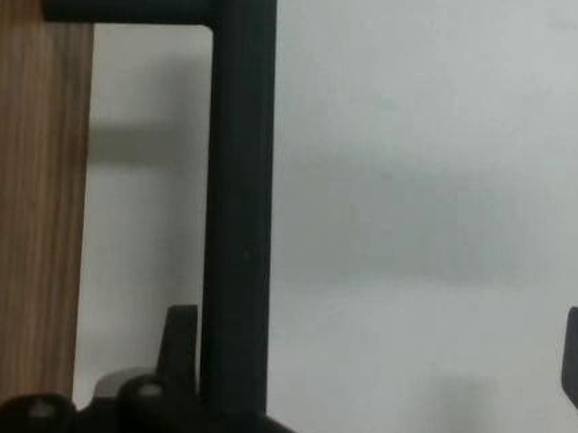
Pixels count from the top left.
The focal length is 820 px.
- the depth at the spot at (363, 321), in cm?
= 25.5
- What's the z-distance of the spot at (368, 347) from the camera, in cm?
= 25.4
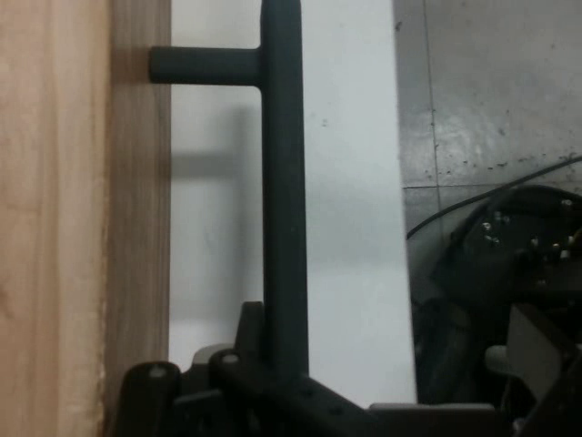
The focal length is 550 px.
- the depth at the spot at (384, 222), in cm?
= 27.2
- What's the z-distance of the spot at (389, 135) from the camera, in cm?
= 27.9
